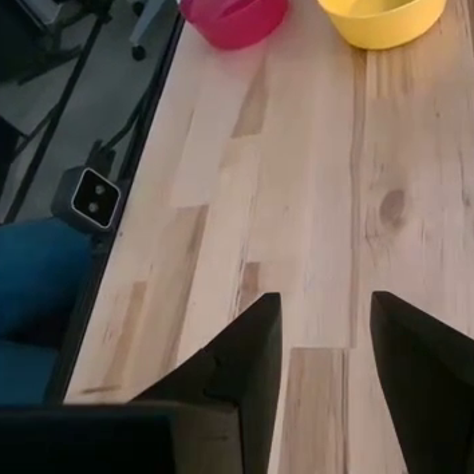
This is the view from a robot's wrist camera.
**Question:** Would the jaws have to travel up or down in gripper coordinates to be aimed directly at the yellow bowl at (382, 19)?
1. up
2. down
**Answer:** 1.

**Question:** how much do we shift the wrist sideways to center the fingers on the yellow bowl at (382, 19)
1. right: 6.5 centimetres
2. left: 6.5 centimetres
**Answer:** 1.

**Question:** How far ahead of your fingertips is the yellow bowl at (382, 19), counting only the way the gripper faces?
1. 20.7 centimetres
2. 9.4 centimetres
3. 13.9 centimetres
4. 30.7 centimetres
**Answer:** 4.

